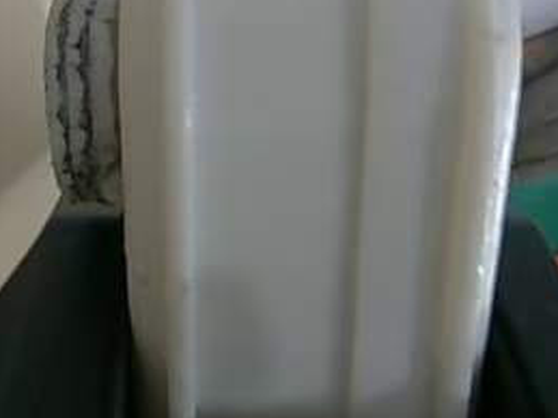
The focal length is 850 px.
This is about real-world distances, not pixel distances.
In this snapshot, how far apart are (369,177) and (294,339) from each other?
1.3 cm

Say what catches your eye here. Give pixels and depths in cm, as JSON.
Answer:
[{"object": "white box", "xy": [322, 212], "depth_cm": 6.3}]

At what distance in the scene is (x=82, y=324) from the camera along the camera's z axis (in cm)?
6.4

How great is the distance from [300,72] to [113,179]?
22mm

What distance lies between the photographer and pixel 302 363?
6.4 cm

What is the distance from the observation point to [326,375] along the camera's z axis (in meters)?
0.065

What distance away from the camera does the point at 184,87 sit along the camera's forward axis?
0.062 meters

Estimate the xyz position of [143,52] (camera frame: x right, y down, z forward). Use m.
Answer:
(-0.010, -0.012, 0.063)

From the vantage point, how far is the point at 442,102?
6.2 cm

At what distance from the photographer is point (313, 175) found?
0.062 metres

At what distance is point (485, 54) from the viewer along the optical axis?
0.203ft

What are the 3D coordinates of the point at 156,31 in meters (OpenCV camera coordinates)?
(-0.009, -0.013, 0.062)

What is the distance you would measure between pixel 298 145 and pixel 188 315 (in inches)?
0.59

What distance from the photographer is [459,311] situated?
2.53 inches
